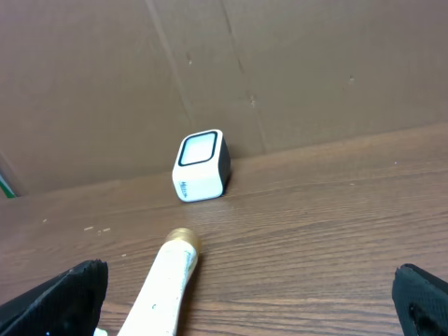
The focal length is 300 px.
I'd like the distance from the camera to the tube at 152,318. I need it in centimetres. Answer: It's 28.9 centimetres away.
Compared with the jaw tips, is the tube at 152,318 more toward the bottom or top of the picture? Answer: The tube at 152,318 is nearer the bottom of the picture than the jaw tips.
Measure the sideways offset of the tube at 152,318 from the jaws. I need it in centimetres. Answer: My estimate is 9.5 centimetres to the left.
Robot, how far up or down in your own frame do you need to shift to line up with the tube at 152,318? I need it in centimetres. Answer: Go 18.2 centimetres down.
